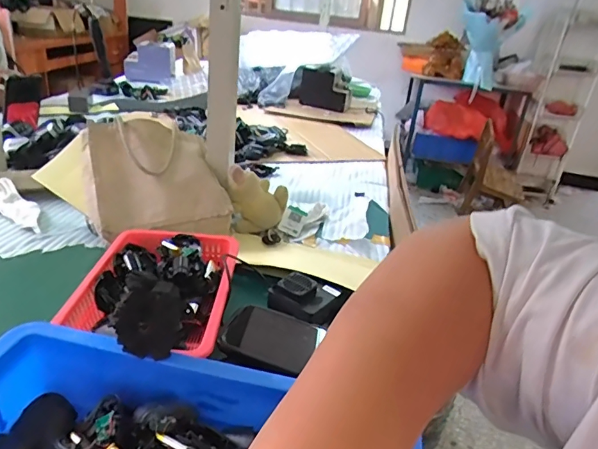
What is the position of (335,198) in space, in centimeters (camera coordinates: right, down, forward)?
(7.7, -5.4, 97.0)

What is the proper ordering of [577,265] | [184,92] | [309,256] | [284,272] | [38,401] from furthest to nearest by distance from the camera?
[184,92] > [309,256] > [284,272] > [38,401] > [577,265]

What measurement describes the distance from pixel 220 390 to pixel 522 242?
0.941ft

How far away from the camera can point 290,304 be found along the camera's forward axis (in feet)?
1.926

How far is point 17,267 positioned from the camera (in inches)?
26.57

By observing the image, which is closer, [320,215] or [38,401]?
[38,401]

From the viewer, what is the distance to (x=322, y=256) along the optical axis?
2.396 feet

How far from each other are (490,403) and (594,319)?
0.100 metres

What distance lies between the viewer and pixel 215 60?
0.723 m

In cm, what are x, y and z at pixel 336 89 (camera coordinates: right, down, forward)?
(14.1, -51.2, 175.5)

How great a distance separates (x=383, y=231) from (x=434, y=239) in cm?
57.8

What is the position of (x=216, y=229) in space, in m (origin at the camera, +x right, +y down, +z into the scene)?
(-0.130, 0.008, 0.727)

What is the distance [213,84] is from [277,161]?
17.04 inches

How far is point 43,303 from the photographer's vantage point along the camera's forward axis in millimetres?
634

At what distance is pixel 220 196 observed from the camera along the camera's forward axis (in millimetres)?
735

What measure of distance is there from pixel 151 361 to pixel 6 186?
592mm

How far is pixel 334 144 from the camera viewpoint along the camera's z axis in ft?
4.967

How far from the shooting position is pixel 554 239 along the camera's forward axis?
10.34 inches

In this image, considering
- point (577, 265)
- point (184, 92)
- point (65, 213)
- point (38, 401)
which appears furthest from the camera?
point (184, 92)

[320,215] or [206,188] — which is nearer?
[206,188]

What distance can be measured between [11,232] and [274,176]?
540mm

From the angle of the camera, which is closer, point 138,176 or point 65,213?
point 138,176

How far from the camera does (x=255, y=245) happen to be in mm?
756
